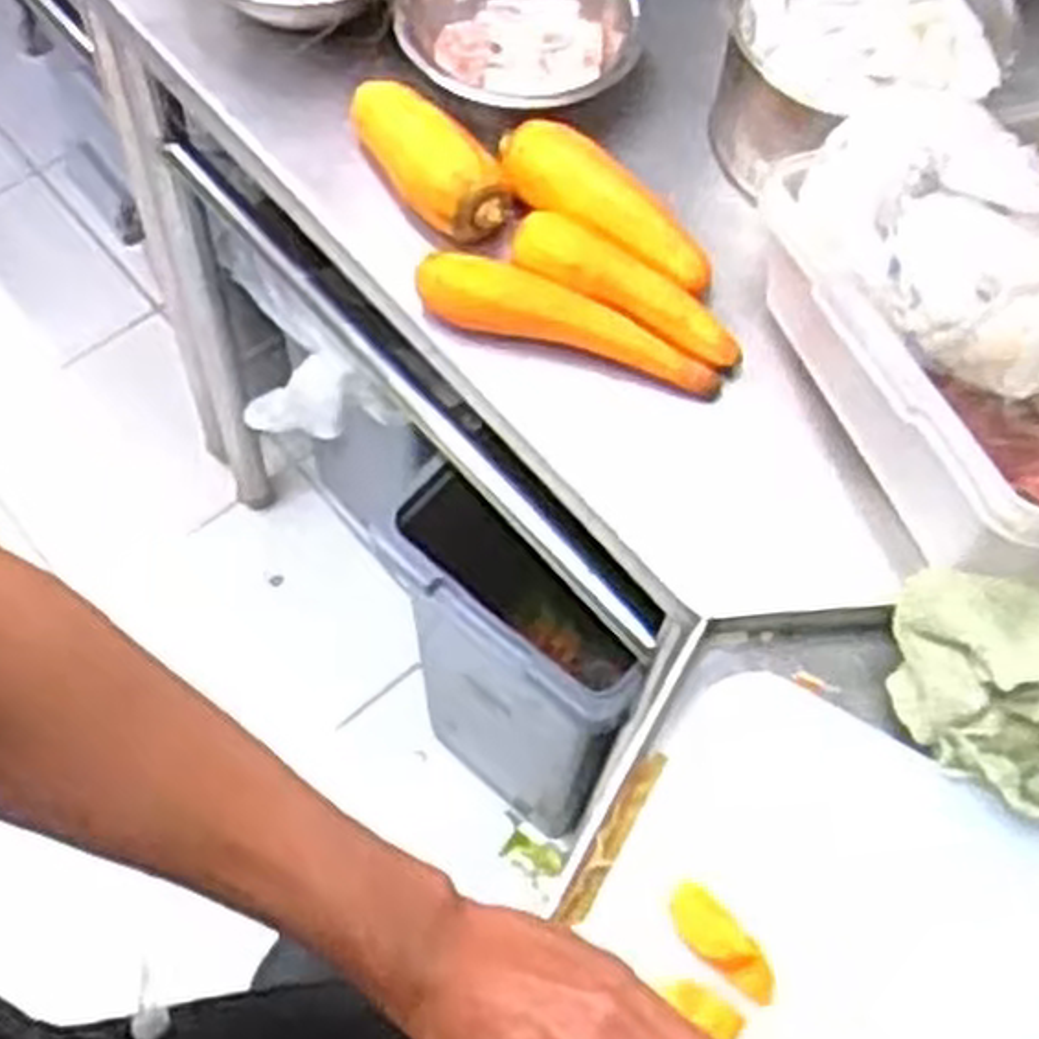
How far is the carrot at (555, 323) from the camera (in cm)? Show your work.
Edge pixels: (414, 285), (711, 371)
True size: about 18.1 cm
Apparent size = sqrt((711 - 414)^2 + (371 - 285)^2) = 309 px
Focal length: about 1370 px
Distance = focal length * true size / apparent size = 1370 * 18.1 / 309 = 80.2 cm
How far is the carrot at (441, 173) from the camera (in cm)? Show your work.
Edge pixels: (358, 87), (499, 235)
True size: about 12.7 cm
Apparent size = sqrt((499 - 358)^2 + (235 - 87)^2) = 204 px
Distance = focal length * true size / apparent size = 1370 * 12.7 / 204 = 85.3 cm
